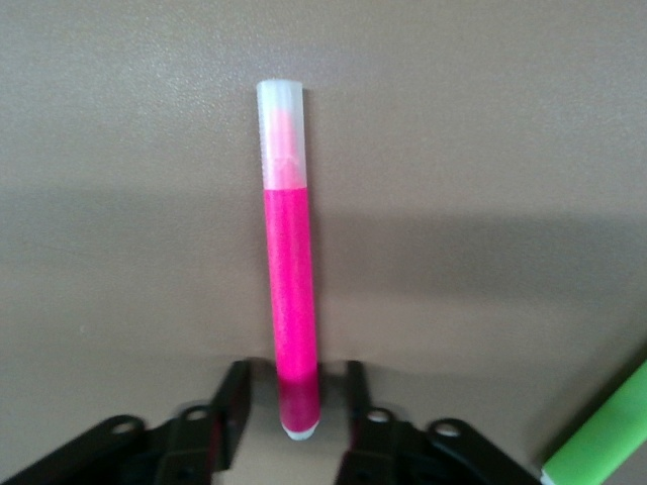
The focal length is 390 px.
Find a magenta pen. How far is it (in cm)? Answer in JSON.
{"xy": [288, 293], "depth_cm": 13.9}
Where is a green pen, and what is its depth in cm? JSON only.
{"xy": [595, 445], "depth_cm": 14.3}
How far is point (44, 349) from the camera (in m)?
0.166
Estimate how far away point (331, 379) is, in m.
0.157
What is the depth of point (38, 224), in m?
0.155
